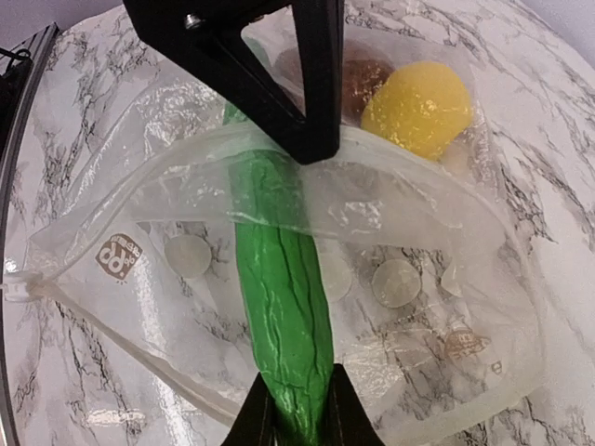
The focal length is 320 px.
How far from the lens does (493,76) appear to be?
24.5 cm

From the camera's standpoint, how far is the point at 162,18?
81 millimetres

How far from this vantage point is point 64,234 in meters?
0.204

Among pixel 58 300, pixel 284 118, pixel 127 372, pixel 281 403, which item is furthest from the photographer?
pixel 58 300

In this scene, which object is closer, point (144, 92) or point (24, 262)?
point (24, 262)

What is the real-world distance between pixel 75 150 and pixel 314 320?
10.62 inches

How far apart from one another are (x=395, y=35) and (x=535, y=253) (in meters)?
0.237

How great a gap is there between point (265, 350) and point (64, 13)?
25.04 inches

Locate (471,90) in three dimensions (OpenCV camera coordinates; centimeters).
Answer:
(16.1, -11.5, 23.7)

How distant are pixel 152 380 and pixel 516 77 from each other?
400 millimetres

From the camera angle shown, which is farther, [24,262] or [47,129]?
[47,129]

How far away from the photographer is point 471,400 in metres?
0.144

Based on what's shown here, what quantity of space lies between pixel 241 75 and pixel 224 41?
1.8 centimetres

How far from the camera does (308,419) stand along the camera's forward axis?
6.7cm

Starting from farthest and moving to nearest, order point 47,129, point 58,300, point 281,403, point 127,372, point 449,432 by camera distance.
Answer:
point 47,129
point 58,300
point 127,372
point 449,432
point 281,403

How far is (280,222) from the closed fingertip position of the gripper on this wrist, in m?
0.052

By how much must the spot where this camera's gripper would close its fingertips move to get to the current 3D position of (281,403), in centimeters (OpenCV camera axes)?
(-0.3, -0.6, -2.2)

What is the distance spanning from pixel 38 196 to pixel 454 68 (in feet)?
1.300

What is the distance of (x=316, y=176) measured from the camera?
117 millimetres

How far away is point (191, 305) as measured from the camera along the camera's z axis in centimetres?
18.0

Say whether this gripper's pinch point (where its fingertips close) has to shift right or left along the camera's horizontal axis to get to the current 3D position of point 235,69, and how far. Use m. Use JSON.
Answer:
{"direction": "left", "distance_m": 0.019}

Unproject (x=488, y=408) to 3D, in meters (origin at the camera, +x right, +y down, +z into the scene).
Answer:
(0.116, 0.110, 0.140)

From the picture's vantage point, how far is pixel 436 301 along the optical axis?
0.559 feet

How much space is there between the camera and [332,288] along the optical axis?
0.585 feet

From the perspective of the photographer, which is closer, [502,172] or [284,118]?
[284,118]

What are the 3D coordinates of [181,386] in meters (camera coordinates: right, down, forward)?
(-0.062, 0.094, 0.160)

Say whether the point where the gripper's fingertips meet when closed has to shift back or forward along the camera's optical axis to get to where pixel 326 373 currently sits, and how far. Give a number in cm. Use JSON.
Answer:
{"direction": "back", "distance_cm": 1.7}
